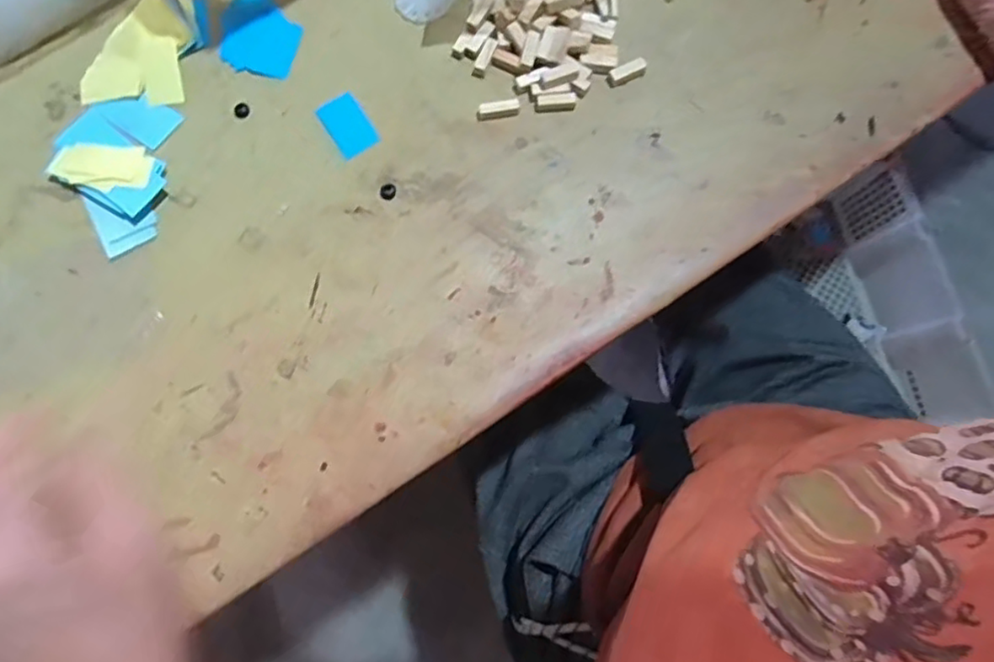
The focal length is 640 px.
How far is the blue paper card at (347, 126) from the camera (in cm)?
41.7
